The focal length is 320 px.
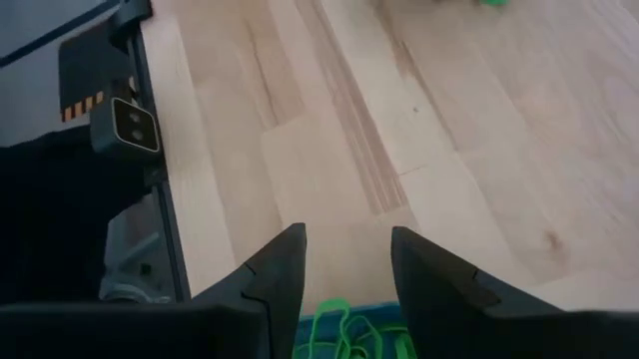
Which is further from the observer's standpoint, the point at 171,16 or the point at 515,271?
the point at 171,16

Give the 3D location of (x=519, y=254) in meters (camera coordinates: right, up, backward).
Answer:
(0.127, -0.047, -0.203)

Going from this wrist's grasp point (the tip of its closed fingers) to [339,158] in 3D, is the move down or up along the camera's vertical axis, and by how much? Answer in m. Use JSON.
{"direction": "up", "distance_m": 0.037}

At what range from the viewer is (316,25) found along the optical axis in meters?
0.286

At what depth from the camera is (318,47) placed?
11.03 inches

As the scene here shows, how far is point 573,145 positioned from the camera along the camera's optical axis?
210 millimetres

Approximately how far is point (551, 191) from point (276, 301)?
0.215m

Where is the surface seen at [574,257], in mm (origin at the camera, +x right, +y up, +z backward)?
(155, -47, -195)

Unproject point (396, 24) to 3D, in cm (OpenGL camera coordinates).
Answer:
(6.3, 13.0, -26.5)

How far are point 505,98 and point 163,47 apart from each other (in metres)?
0.320

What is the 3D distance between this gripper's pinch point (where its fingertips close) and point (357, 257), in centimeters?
12.7

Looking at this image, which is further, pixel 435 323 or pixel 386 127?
pixel 386 127

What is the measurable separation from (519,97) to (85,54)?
1.977 m

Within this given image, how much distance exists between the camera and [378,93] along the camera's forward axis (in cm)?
25.5

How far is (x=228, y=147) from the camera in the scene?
281 mm

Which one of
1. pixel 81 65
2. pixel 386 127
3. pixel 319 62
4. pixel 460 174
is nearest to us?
pixel 460 174

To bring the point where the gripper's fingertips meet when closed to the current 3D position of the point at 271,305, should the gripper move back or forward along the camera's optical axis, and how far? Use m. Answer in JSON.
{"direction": "back", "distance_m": 0.049}

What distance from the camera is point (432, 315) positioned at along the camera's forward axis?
0.075m

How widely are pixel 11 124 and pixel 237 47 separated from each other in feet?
6.515

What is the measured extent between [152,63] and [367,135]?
239 millimetres

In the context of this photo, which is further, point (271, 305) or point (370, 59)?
point (370, 59)

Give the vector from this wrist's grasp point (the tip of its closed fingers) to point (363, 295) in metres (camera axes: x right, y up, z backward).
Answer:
(0.020, -0.060, -0.113)

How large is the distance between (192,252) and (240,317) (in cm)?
24.5

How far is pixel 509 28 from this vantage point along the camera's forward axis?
0.785ft

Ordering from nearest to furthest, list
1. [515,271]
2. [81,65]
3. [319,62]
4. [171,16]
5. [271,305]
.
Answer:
[271,305] → [515,271] → [319,62] → [171,16] → [81,65]

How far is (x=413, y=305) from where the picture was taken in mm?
86

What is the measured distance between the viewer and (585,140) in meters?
0.209
